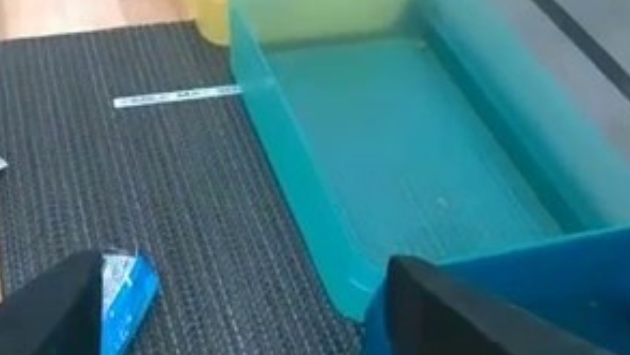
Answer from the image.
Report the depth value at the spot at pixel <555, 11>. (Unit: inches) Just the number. 86.8
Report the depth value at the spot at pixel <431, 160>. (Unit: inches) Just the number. 20.1
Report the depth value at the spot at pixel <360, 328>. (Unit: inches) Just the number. 16.3
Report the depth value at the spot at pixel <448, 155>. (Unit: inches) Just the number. 20.4
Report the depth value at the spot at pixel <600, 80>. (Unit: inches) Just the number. 79.5
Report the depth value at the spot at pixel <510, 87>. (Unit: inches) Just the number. 20.5
